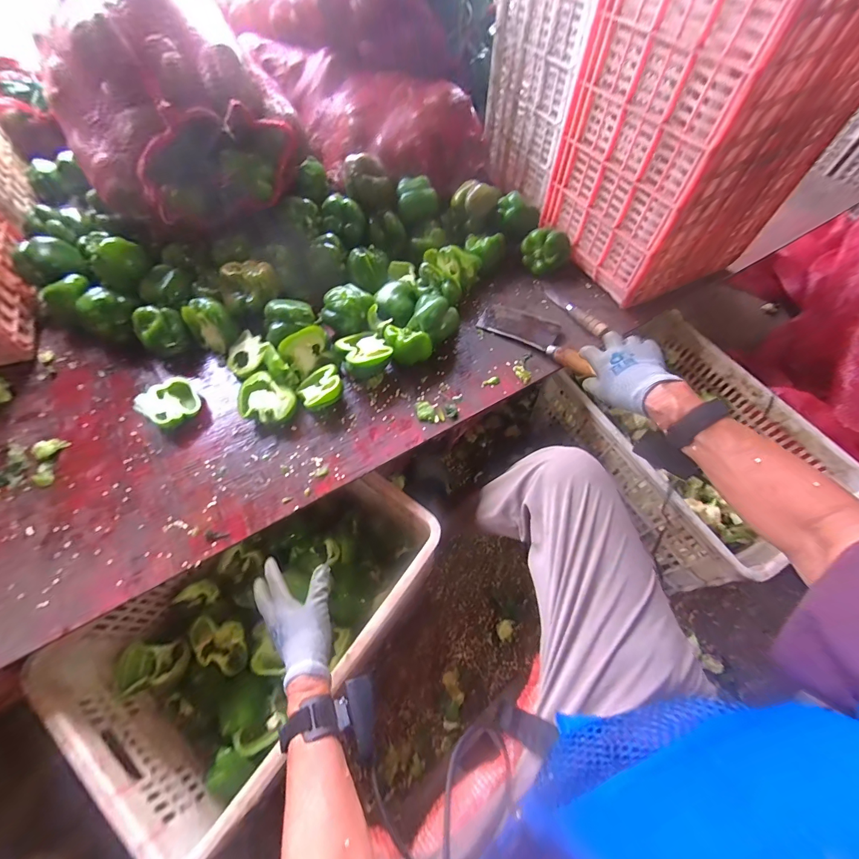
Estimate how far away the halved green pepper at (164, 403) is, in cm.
58.7
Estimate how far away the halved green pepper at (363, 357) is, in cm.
65.7
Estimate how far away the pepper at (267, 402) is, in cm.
58.5
